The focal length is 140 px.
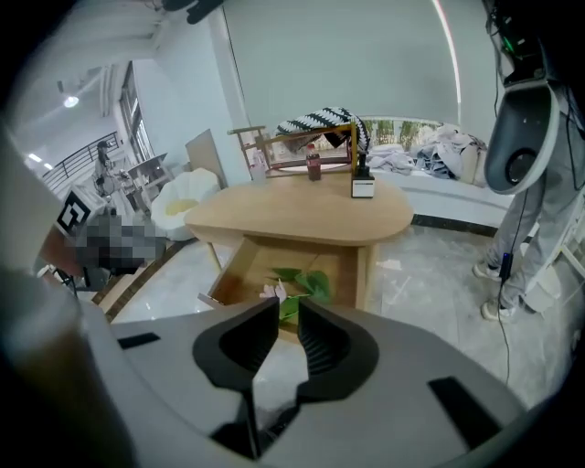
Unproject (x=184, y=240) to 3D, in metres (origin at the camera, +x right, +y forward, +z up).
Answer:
(-1.121, 1.250, -0.096)

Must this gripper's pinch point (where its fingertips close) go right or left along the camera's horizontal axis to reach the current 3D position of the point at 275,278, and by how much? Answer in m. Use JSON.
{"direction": "left", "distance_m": 0.033}

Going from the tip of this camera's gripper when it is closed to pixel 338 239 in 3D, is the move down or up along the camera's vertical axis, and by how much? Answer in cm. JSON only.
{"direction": "up", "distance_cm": 3.8}

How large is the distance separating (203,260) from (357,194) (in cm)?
118.0

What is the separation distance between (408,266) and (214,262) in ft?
3.833

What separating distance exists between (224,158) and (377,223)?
1.529 meters

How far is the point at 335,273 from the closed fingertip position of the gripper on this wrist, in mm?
267

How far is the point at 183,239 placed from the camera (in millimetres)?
1167

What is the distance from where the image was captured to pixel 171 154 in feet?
5.360

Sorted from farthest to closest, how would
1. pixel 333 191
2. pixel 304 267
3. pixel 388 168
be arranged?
pixel 388 168 > pixel 333 191 > pixel 304 267

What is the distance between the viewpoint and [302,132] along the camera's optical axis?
0.585 meters

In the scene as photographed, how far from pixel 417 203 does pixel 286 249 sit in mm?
1001

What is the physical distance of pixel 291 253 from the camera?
0.417 m

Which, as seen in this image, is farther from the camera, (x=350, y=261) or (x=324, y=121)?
(x=324, y=121)

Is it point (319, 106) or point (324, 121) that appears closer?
point (324, 121)

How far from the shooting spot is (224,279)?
34.3 centimetres

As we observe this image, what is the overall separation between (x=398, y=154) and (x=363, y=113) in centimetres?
37.8

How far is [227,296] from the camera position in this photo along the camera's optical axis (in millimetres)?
345

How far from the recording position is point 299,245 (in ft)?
1.410

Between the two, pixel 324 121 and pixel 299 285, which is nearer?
pixel 299 285

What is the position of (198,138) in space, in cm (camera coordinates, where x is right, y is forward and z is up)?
(-105.0, 123.4, 107.4)

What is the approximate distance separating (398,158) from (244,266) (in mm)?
1080

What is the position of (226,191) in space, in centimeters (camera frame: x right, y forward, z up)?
(-41.0, 82.0, 25.9)

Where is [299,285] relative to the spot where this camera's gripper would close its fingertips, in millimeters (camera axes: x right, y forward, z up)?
(30, 231, -85)

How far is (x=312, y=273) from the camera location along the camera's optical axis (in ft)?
1.073

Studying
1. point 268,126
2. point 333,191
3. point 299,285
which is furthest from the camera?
point 268,126

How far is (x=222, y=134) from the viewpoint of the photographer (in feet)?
3.613
